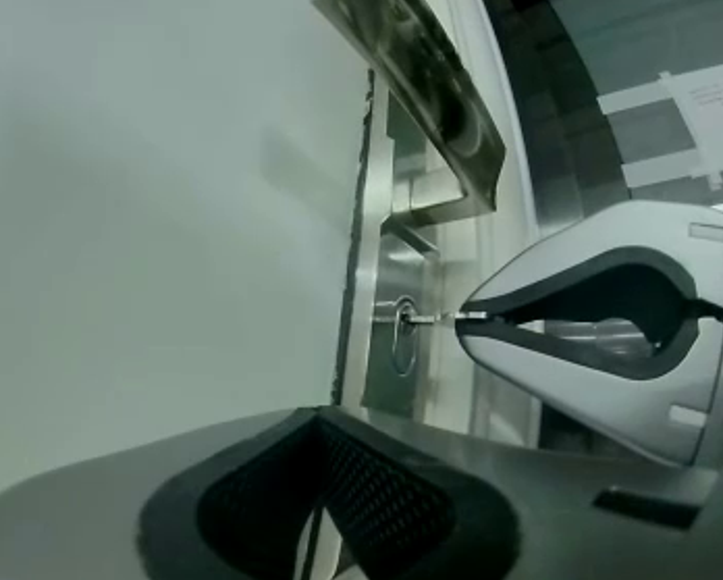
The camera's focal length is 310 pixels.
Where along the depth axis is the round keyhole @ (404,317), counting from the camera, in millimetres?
About 159 mm from the camera.

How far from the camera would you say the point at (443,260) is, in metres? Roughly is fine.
Around 0.21 m.

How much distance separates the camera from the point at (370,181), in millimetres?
Close to 158 mm.

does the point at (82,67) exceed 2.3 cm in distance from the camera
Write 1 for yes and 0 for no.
1

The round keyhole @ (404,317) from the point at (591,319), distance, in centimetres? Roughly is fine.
I get 9 cm.

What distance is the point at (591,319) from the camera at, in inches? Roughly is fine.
Its depth is about 5 in.

